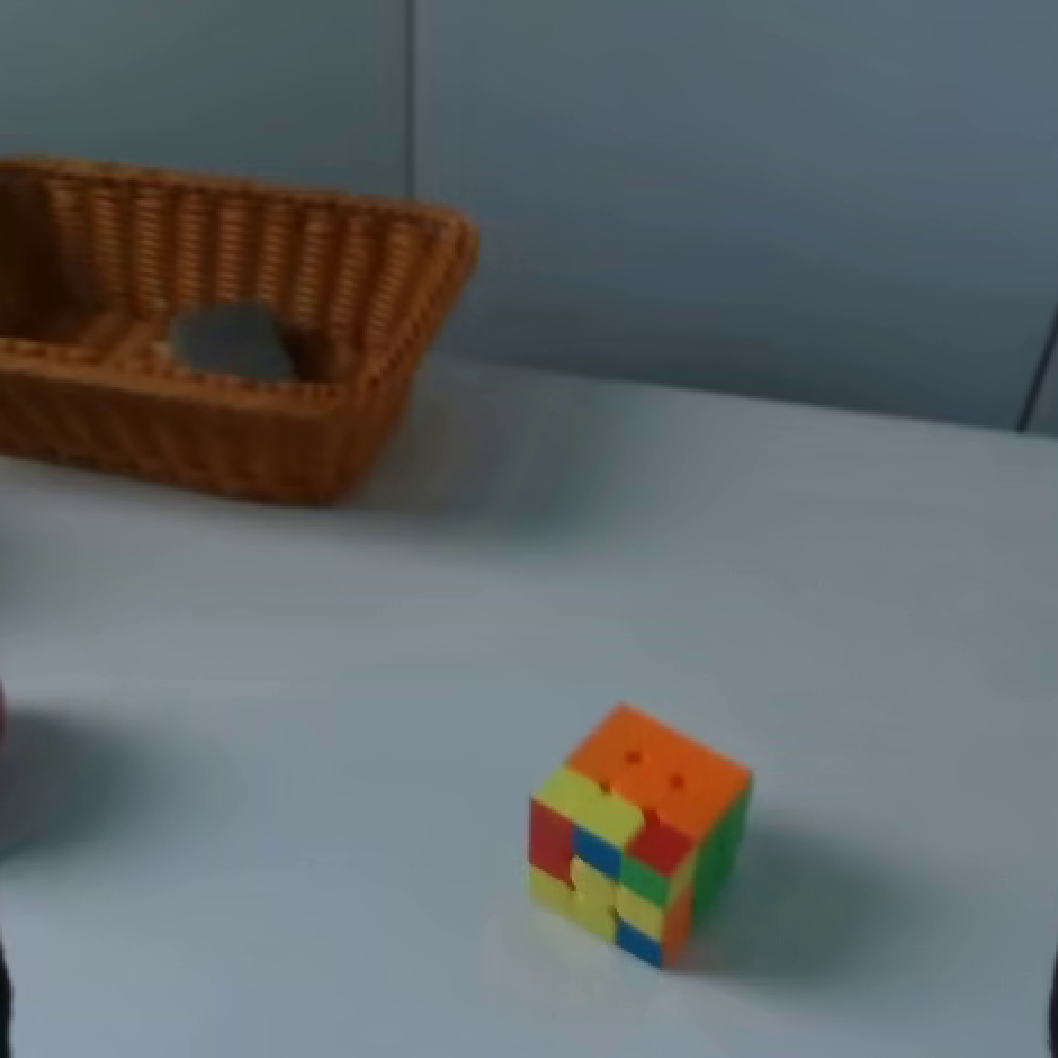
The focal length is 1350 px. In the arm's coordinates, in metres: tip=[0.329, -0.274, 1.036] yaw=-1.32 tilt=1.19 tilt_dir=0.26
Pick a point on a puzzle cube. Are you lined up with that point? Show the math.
Puzzle cube: pixel (638, 834)
Where the gripper would land if lowered vertically: below the image
Offset right in the image ≈ 0.040 m
Offset up in the image ≈ 0.177 m
Image right, in the arm's axes = (cos(yaw), sin(yaw)) = (cos(-1.32), sin(-1.32)) = (0.248, -0.969)
Image up, in the arm's axes = (-sin(yaw), cos(yaw)) = (0.969, 0.248)
Move = offset right × image right + offset up × image up = 0.040 × (0.248, -0.969) + 0.177 × (0.969, 0.248) = (0.181, 0.005) m
Target = tip + move = (0.329, -0.274) + (0.181, 0.005) = (0.510, -0.269) m
Length of the move = √(0.181² + 0.005²) = 0.181 m
Lined up (within 0.02 m)? 0.181 ≥ 0.02, so no
